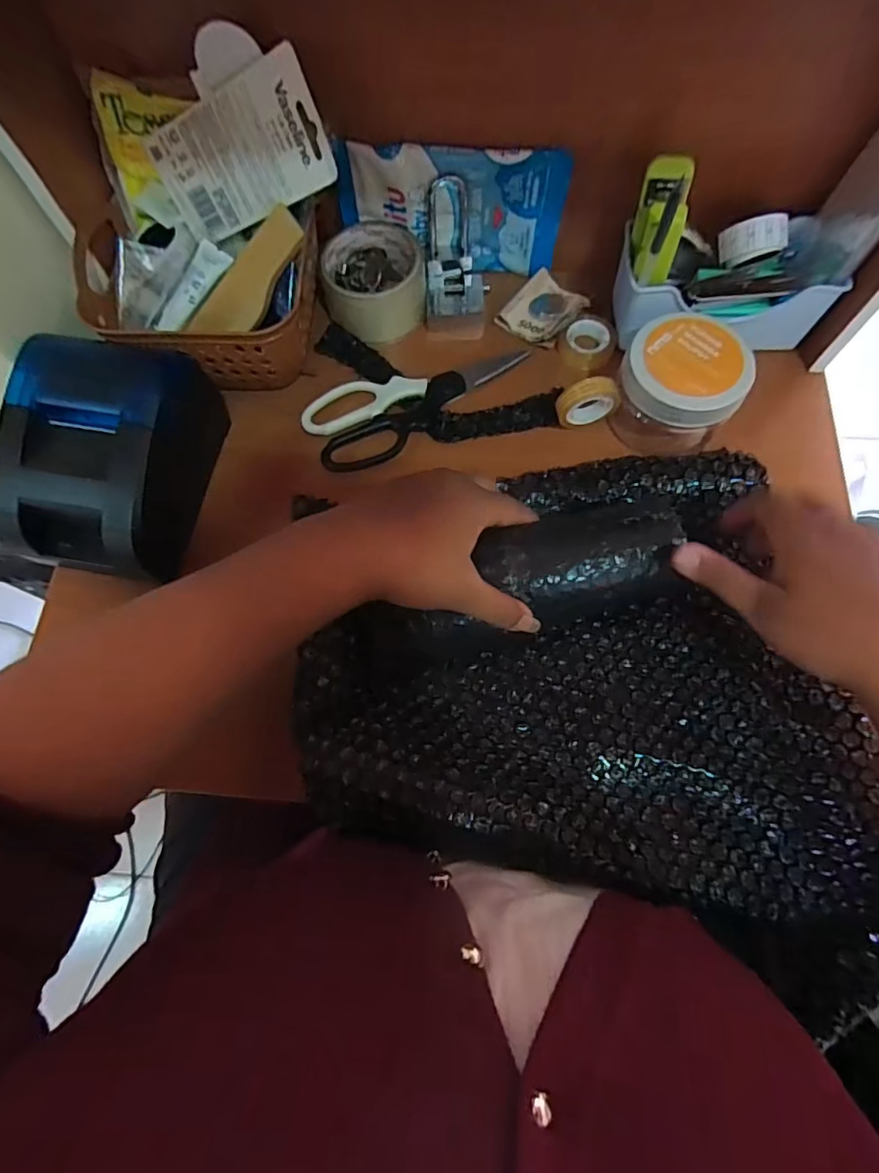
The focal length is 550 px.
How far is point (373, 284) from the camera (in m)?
0.445
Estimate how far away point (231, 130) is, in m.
0.387
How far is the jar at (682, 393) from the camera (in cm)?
41.6
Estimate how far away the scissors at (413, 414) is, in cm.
44.8
